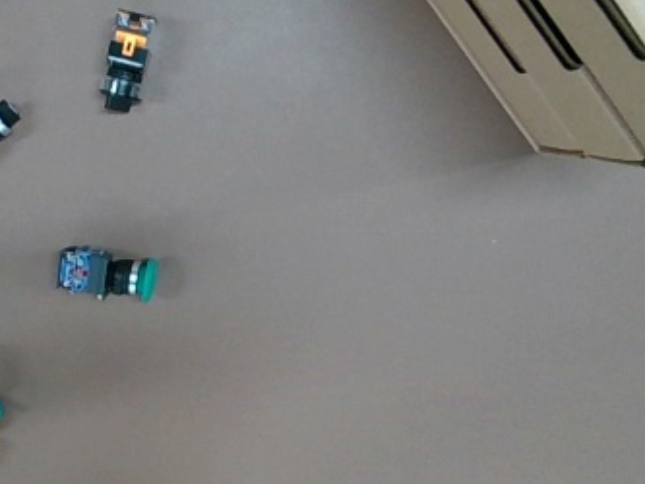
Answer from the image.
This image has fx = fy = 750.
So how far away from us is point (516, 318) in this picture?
68.1 cm
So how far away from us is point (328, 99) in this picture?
62.5 cm
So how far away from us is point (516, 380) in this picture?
69.3 cm
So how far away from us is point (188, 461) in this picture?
66.7 cm
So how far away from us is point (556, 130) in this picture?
58.0 cm
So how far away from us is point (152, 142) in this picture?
61.1 cm
